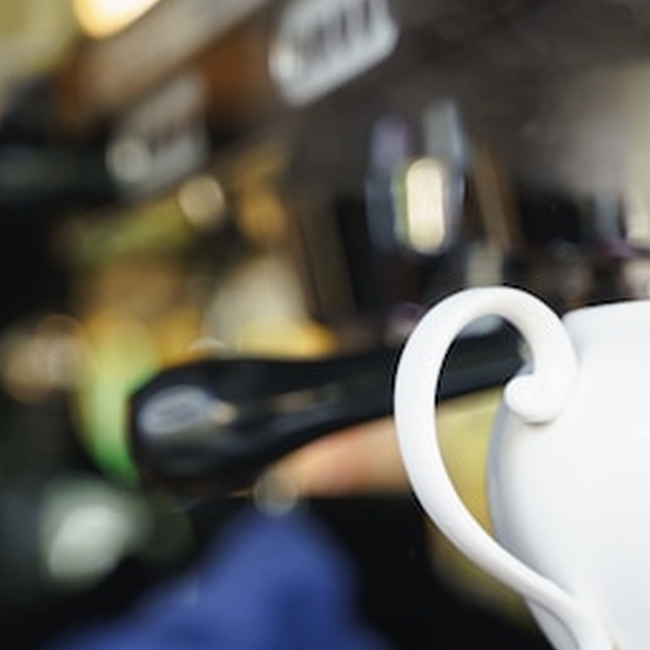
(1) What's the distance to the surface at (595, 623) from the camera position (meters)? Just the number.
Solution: 0.890
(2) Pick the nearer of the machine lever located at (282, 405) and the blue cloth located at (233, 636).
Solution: machine lever
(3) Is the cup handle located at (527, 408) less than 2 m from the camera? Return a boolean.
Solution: true
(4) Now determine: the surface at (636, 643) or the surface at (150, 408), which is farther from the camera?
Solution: surface at (150, 408)
